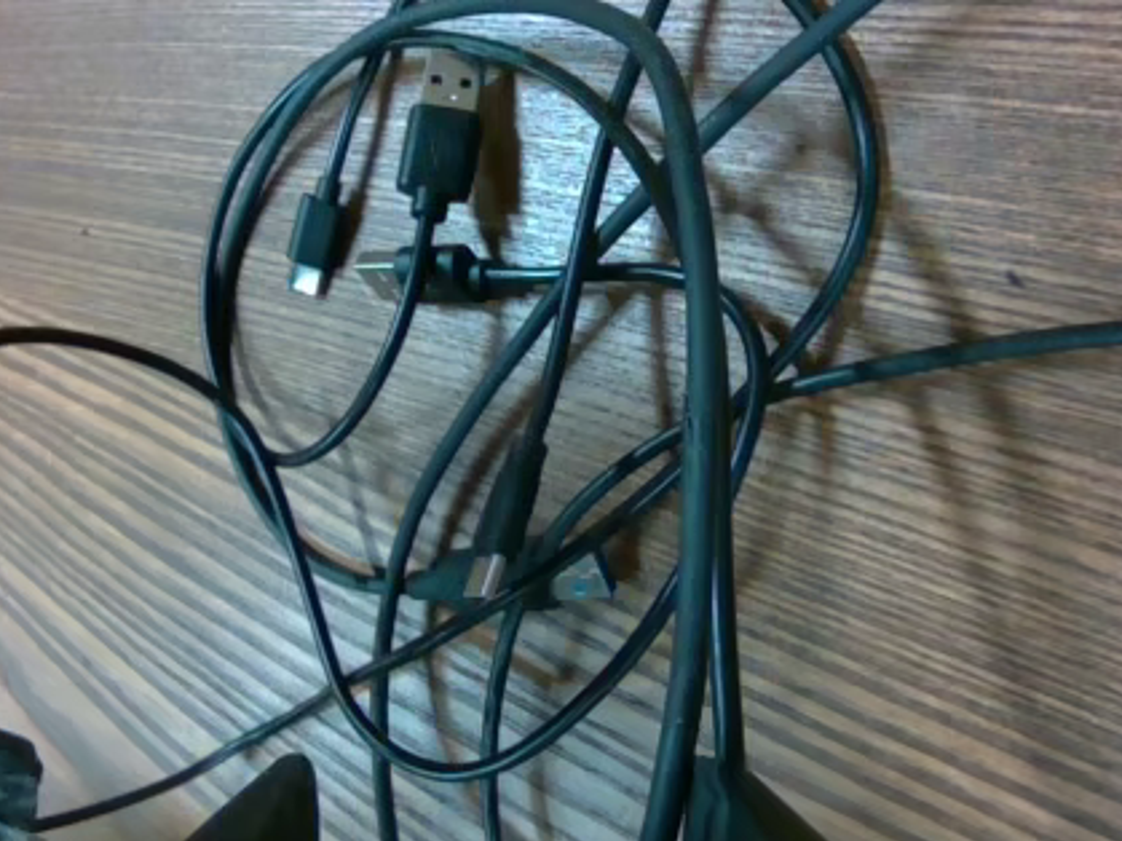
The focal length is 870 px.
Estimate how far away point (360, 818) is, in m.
0.213
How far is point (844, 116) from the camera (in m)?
0.144
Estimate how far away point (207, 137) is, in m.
0.229
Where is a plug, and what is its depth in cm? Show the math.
Position in the image: (443, 137)
Edge pixels: (408, 131), (477, 144)
Size in pixels = sqrt((477 - 408)^2 + (144 - 131)^2) = 70 px
True size: about 1.4 cm
Depth = focal length * true size / size in pixels = 870 * 1.4 / 70 = 17.4 cm
